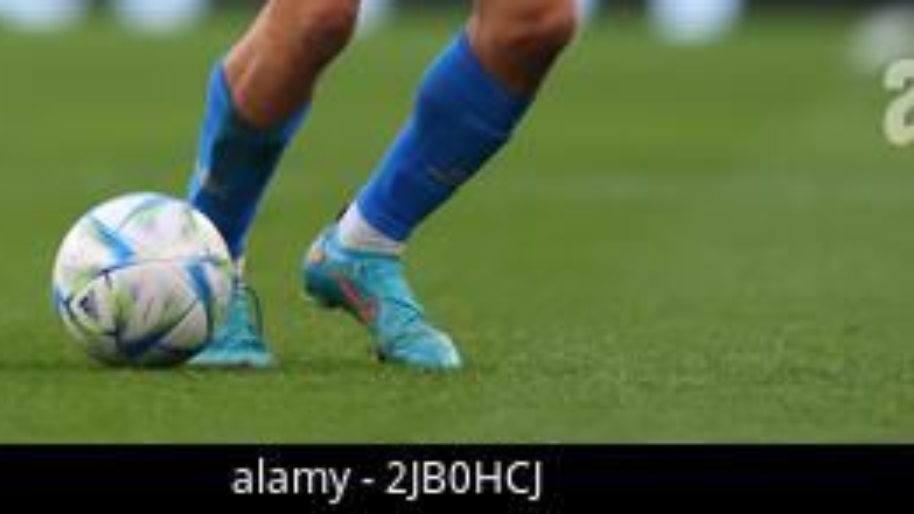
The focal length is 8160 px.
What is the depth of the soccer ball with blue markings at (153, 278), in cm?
1385.2
